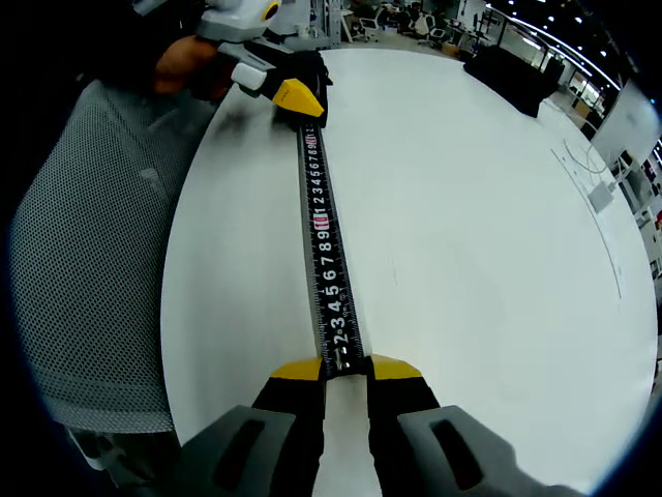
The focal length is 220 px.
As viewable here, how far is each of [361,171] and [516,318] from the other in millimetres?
185

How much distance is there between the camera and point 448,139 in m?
0.210

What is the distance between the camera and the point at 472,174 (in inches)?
7.35

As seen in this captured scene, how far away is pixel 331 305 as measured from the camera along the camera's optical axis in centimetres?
12.8

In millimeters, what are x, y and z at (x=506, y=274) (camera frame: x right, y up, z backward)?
(138, -17, -143)

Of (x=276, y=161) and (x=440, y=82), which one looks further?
(x=440, y=82)

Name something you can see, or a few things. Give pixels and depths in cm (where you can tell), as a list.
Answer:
- grey mesh chair [94,269]
- blade [326,250]: 14.5 cm

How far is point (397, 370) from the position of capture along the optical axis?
3.39 inches

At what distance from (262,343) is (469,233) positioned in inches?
7.03

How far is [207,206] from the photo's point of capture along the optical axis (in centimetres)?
18.1

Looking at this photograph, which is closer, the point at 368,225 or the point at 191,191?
the point at 368,225

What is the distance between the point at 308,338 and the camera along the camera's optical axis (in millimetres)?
133

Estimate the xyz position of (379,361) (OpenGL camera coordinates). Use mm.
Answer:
(19, -52, -95)

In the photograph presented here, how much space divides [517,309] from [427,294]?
0.283ft

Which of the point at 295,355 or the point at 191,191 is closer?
the point at 295,355

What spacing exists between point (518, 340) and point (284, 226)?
21.0 cm

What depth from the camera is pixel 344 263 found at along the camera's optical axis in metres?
0.143

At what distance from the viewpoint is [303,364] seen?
92mm
